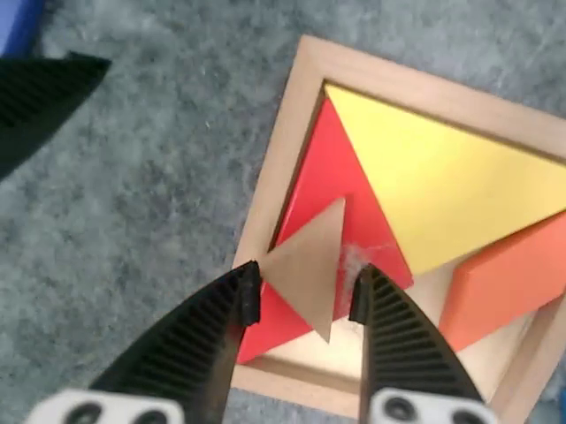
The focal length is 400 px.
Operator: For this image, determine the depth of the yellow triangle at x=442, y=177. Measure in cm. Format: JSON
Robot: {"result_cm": 13.0}
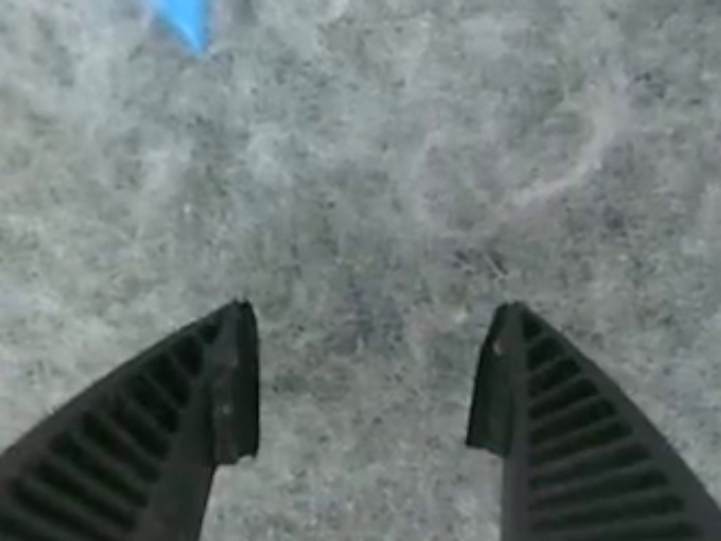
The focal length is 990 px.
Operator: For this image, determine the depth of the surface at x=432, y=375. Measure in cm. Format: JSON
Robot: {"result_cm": 15.2}
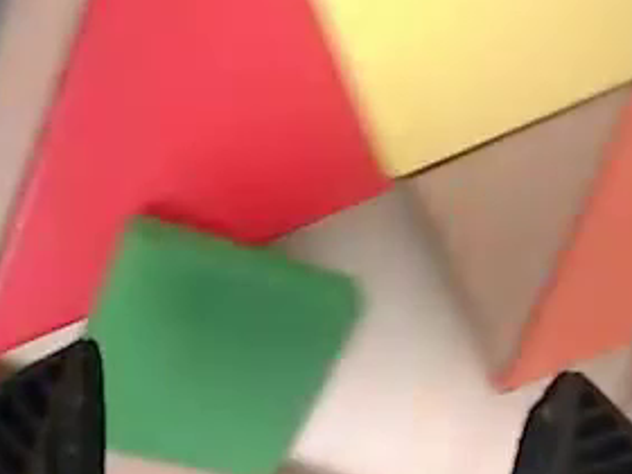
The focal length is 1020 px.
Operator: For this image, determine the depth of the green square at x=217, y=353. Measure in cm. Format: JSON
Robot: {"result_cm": 15.6}
